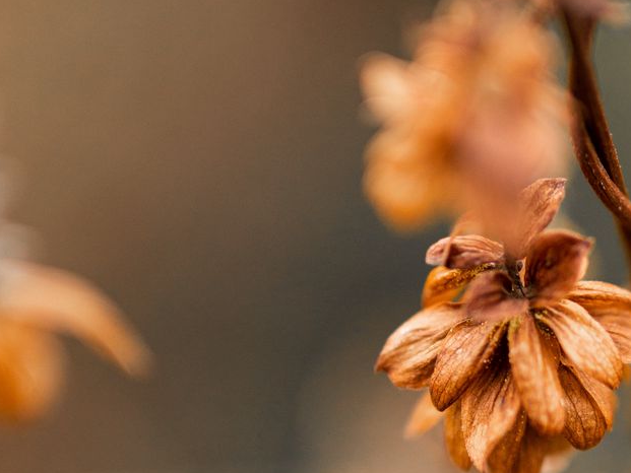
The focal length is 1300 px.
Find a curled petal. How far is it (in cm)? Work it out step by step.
Pixel: (71, 313)
Edges: (3, 273), (150, 358)
Apparent size = sqrt((150 - 3)^2 + (358 - 273)^2) = 170 px
Actual size: about 1.7 cm
Depth = focal length * actual size / apparent size = 1300 * 1.7 / 170 = 13.0 cm
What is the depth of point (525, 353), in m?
0.081
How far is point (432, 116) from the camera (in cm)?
10.6
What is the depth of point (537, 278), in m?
0.084
